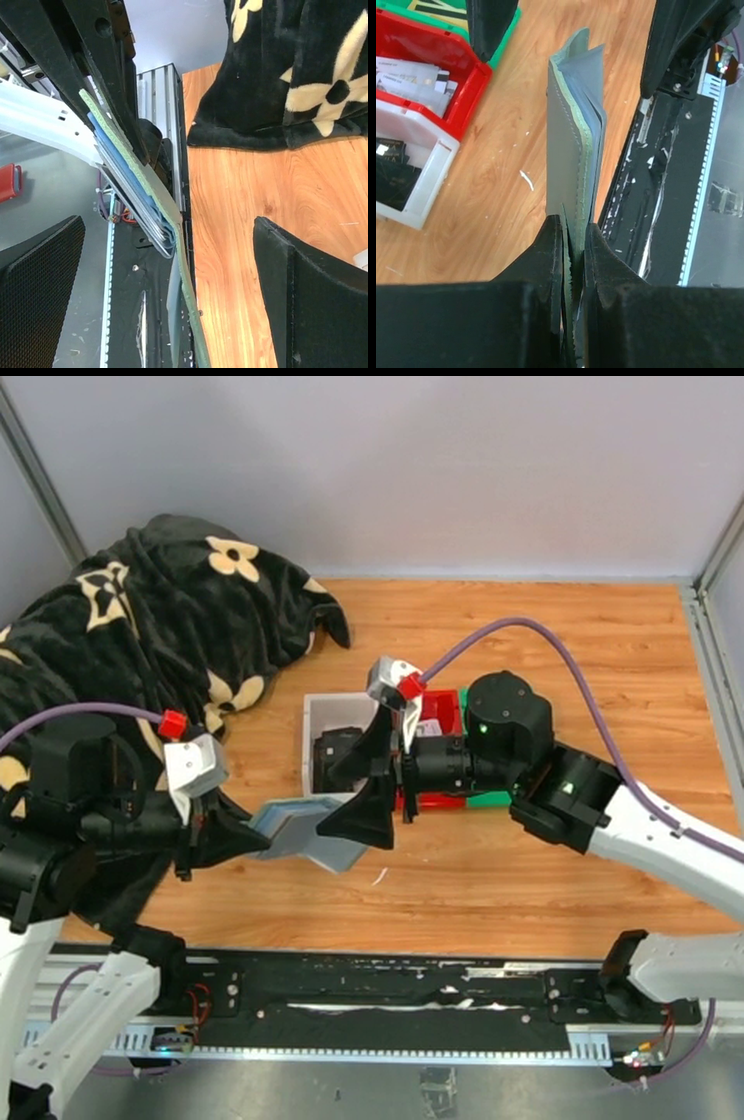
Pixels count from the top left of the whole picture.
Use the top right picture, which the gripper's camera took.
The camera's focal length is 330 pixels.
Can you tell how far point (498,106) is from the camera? About 49.0 cm from the camera.
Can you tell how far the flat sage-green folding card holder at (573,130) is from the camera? About 10.4 cm from the camera.
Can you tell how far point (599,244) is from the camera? About 11.1 cm from the camera.
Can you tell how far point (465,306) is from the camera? About 3.3 cm from the camera.
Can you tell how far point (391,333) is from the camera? About 3.2 cm from the camera.
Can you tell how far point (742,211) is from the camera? About 47.5 cm from the camera.
